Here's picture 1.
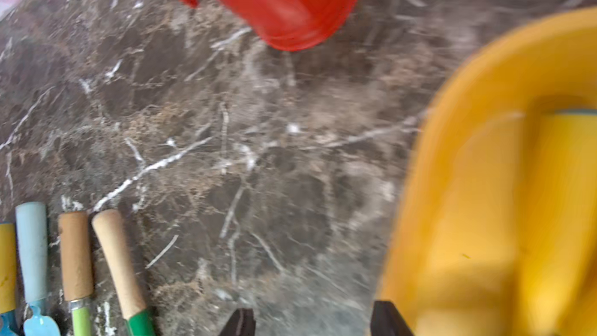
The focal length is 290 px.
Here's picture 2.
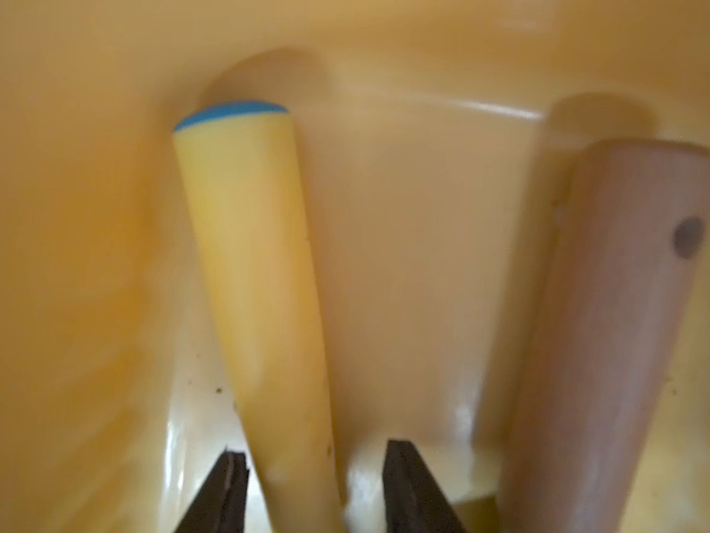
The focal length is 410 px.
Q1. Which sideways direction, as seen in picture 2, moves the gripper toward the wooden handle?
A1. Right.

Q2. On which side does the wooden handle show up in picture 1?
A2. Left.

